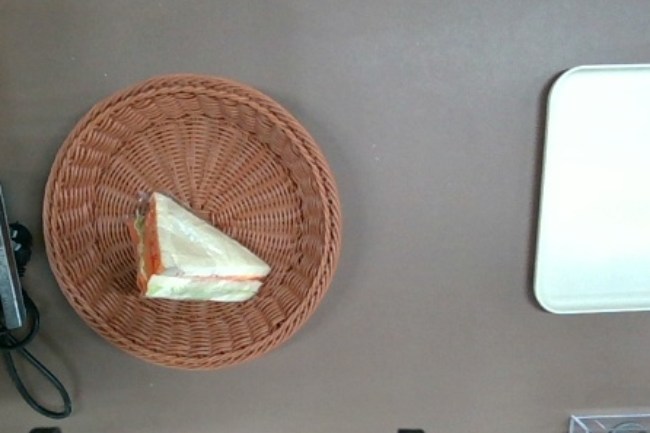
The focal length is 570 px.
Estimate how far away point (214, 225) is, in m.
0.587
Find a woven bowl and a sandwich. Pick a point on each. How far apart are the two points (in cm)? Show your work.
Woven bowl: at (200, 139), depth ≈ 57.1 cm
Sandwich: at (190, 261), depth ≈ 50.4 cm
Offset in the image plane ≈ 12.3 cm
Depth offset = 57.1 - 50.4 = 6.7 cm
Straight-line distance = sqrt(offset in the image plane^2 + depth offset^2) = sqrt(12.3^2 + 6.7^2) = 14.0 cm
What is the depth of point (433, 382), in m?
0.657
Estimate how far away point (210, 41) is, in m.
0.565
